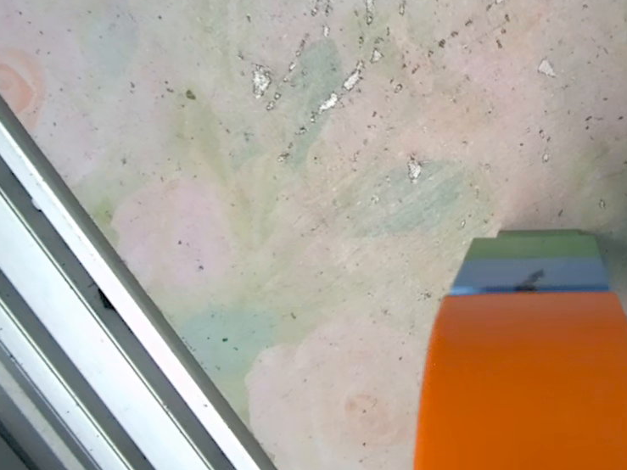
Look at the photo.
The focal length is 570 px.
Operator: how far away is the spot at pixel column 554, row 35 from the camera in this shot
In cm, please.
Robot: 19.4cm
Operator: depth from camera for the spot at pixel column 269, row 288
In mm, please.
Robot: 255mm
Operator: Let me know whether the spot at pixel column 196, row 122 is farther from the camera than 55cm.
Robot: No
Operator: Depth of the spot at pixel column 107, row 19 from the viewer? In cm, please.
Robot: 25.5cm
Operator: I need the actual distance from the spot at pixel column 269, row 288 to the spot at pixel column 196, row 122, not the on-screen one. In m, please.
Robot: 0.067m
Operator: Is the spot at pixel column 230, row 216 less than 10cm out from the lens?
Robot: No
